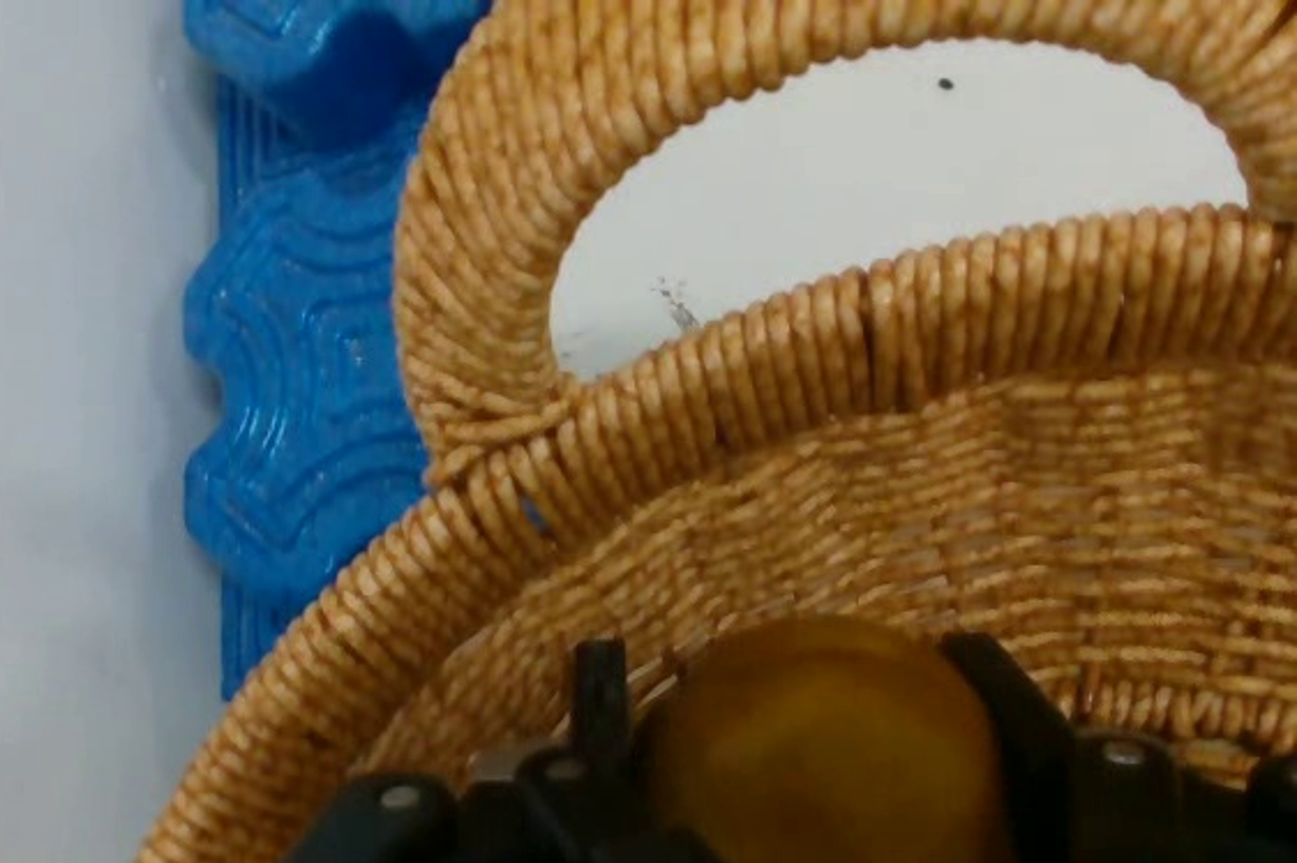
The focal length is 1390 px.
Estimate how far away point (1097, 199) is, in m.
0.234
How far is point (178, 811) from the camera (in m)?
0.172
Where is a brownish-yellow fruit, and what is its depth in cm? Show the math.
Location: (836, 760)
Edges: (647, 787), (997, 762)
Span in the image = sqrt((997 - 647)^2 + (787 - 762)^2) = 351 px
Actual span ≈ 4.0 cm
Depth = focal length * actual span / span in the image = 1390 * 4.0 / 351 = 15.8 cm
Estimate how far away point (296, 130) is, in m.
0.385
